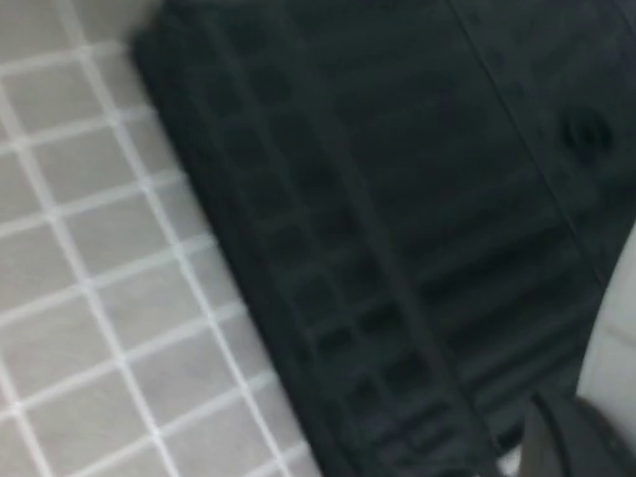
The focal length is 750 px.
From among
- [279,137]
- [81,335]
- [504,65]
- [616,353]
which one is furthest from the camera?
[504,65]

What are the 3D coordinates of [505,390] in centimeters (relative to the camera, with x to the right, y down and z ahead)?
(10.6, 8.6, 42.7)

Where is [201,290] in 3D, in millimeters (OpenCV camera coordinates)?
(-62, 28, 397)

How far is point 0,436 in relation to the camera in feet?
1.105

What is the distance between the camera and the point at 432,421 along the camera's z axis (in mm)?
400

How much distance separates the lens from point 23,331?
0.355 meters

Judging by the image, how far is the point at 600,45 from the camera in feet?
1.844

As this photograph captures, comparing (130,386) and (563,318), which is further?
(563,318)

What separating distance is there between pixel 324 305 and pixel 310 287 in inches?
0.49

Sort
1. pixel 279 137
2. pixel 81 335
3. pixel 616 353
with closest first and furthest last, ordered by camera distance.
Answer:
pixel 616 353, pixel 81 335, pixel 279 137

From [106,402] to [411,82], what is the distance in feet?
0.894

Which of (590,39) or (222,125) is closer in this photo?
(222,125)

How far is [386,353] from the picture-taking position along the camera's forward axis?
0.404 m

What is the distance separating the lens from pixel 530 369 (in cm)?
43.9

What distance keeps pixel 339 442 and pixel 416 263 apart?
0.116m

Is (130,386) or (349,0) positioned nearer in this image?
(130,386)

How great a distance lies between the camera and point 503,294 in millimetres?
452

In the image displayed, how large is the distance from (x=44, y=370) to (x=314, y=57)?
23.9 centimetres

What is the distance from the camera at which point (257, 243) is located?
15.75 inches

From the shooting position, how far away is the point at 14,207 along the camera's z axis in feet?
1.225

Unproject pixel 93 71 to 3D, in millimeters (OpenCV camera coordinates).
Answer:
(-124, -92, 415)

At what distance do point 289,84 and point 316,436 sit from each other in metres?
0.204

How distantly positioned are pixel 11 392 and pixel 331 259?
0.176 meters
